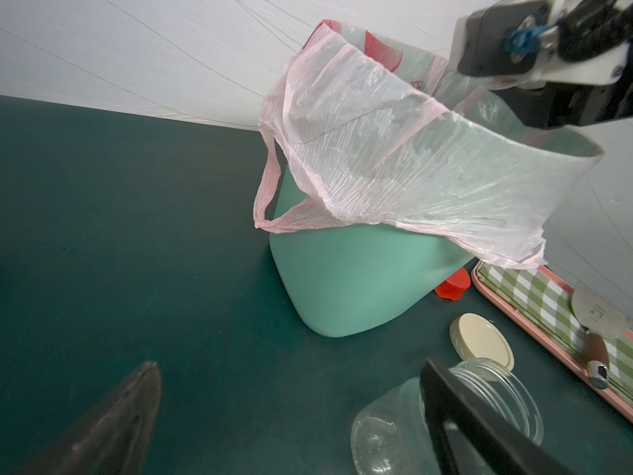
**Question:** how far in front of the tool tip is the jar, along the approach
a: 83 millimetres b: 133 millimetres
**Answer:** a

**Question:** Relative to the TCP, is the jar off to the right?
a: No b: Yes
**Answer:** b

**Question:** by how far is the jar above or below the gripper axis in the wrist cam image
a: up by 212 millimetres b: down by 212 millimetres
**Answer:** b

